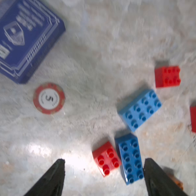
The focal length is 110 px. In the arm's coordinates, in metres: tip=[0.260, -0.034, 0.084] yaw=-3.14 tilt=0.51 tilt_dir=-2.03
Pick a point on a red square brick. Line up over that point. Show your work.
Red square brick: at (106, 158)
Spot straight below the gripper: (92, 133)
Error right in the picture: about 0.018 m
Error up in the picture: about -0.029 m
Picture right, in the arm's axes = (cos(yaw), sin(yaw)) = (cos(-3.14), sin(-3.14)) = (-1.000, -0.002)
Picture up, in the arm's axes = (-sin(yaw), cos(yaw)) = (0.002, -1.000)
Move = error right * picture right + error up * picture up = 0.018 * (-1.000, -0.002) + (-0.029) * (0.002, -1.000) = (-0.018, 0.029) m
Goal = tip + move = (0.260, -0.034) + (-0.018, 0.029) = (0.242, -0.005) m
Length of the move = sqrt((-0.018)^2 + 0.029^2) = 0.034 m
Lined up to begin with (within 0.02 m)? 0.034 >= 0.02, so no
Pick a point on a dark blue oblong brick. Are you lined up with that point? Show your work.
Dark blue oblong brick: at (131, 158)
Spot straight below the gripper: (92, 133)
Error right in the picture: about 0.058 m
Error up in the picture: about -0.035 m
Picture right, in the arm's axes = (cos(yaw), sin(yaw)) = (cos(-3.14), sin(-3.14)) = (-1.000, -0.002)
Picture up, in the arm's axes = (-sin(yaw), cos(yaw)) = (0.002, -1.000)
Move = error right * picture right + error up * picture up = 0.058 * (-1.000, -0.002) + (-0.035) * (0.002, -1.000) = (-0.058, 0.035) m
Goal = tip + move = (0.260, -0.034) + (-0.058, 0.035) = (0.202, 0.001) m
Length of the move = sqrt((-0.058)^2 + 0.035^2) = 0.068 m
Lined up (within 0.02 m)? 0.068 >= 0.02, so no
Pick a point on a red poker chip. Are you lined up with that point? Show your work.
Red poker chip: at (49, 98)
Spot straight below the gripper: (92, 133)
Error right in the picture: about -0.060 m
Error up in the picture: about 0.052 m
Picture right, in the arm's axes = (cos(yaw), sin(yaw)) = (cos(-3.14), sin(-3.14)) = (-1.000, -0.002)
Picture up, in the arm's axes = (-sin(yaw), cos(yaw)) = (0.002, -1.000)
Move = error right * picture right + error up * picture up = -0.060 * (-1.000, -0.002) + 0.052 * (0.002, -1.000) = (0.060, -0.052) m
Goal = tip + move = (0.260, -0.034) + (0.060, -0.052) = (0.320, -0.086) m
Length of the move = sqrt(0.060^2 + (-0.052)^2) = 0.079 m
Lined up (within 0.02 m)? 0.079 >= 0.02, so no
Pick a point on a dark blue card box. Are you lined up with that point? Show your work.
Dark blue card box: at (15, 39)
Spot straight below the gripper: (92, 133)
Error right in the picture: about -0.090 m
Error up in the picture: about 0.114 m
Picture right, in the arm's axes = (cos(yaw), sin(yaw)) = (cos(-3.14), sin(-3.14)) = (-1.000, -0.002)
Picture up, in the arm's axes = (-sin(yaw), cos(yaw)) = (0.002, -1.000)
Move = error right * picture right + error up * picture up = -0.090 * (-1.000, -0.002) + 0.114 * (0.002, -1.000) = (0.090, -0.114) m
Goal = tip + move = (0.260, -0.034) + (0.090, -0.114) = (0.350, -0.148) m
Length of the move = sqrt(0.090^2 + (-0.114)^2) = 0.145 m
Lined up (within 0.02 m)? 0.145 >= 0.02, so no
